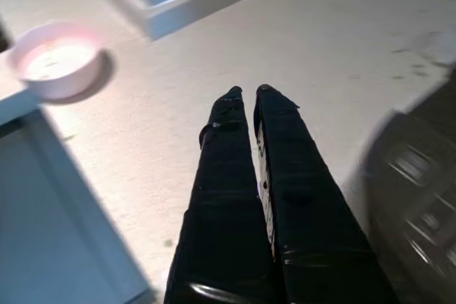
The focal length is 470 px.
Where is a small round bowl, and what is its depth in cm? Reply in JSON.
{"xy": [56, 58], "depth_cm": 66.0}
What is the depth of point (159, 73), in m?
0.623
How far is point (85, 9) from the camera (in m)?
0.730
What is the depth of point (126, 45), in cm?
66.6
